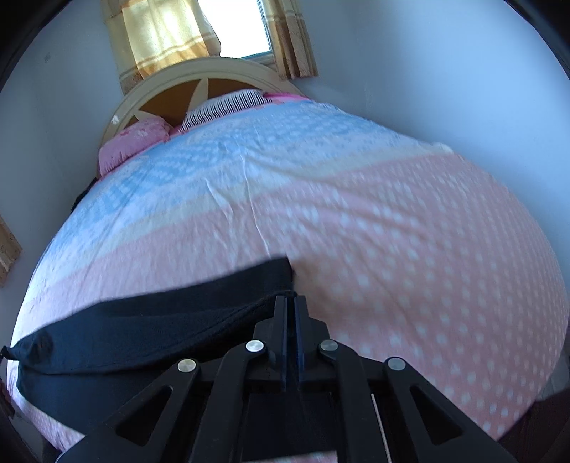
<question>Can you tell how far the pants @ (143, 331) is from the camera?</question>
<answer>16cm</answer>
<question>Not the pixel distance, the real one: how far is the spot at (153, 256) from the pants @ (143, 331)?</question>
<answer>19cm</answer>
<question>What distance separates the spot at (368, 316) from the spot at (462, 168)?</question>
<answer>36cm</answer>
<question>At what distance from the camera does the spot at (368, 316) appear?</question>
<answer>17cm</answer>
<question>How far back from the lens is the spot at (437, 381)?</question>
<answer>12cm</answer>
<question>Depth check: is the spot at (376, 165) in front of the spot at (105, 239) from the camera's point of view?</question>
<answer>yes</answer>
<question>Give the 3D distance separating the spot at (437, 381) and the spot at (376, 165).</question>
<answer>34cm</answer>
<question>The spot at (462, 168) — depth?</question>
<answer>30cm</answer>
